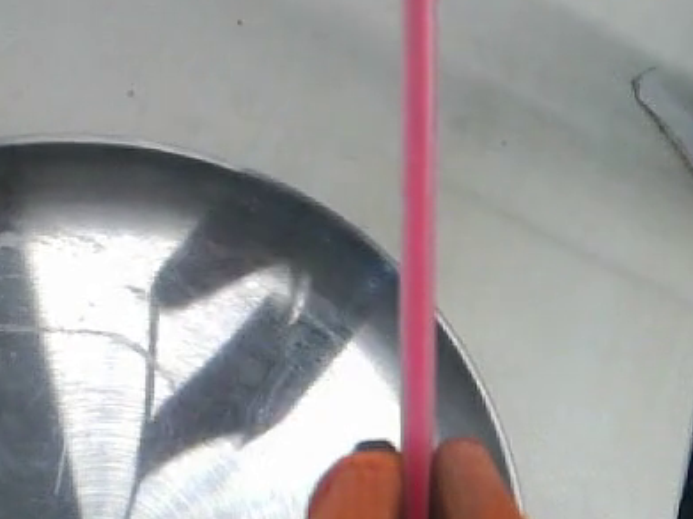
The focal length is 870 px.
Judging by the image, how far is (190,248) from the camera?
0.942 ft

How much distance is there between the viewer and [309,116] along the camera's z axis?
1.055ft

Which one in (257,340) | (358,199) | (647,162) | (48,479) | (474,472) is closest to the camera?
(474,472)

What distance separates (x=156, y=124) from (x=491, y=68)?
13.6 cm

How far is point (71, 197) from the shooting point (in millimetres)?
277

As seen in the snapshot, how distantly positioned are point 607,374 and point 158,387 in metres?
0.161

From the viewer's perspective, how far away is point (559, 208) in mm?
338

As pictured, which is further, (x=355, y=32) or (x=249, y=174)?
(x=355, y=32)

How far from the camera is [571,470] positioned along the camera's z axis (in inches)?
11.88

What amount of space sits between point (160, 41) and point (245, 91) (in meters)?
0.033

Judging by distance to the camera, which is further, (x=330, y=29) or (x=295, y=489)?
(x=330, y=29)

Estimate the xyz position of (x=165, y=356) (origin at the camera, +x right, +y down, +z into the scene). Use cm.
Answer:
(-5.6, 3.0, 27.6)

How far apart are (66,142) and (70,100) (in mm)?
34

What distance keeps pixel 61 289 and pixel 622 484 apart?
0.658ft

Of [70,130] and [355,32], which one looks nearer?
[70,130]

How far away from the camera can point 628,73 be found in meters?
0.370

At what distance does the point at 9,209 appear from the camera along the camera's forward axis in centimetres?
27.2

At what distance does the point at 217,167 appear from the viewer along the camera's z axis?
0.942 feet

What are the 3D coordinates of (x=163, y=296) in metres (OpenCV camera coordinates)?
(-0.057, 0.012, 0.281)

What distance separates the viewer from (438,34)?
0.349 metres

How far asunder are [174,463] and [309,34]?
16.5 cm

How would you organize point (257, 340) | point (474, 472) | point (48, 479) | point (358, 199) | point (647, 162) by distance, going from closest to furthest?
point (474, 472), point (48, 479), point (257, 340), point (358, 199), point (647, 162)

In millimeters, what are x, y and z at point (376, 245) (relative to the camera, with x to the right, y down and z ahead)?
(10, -5, 292)
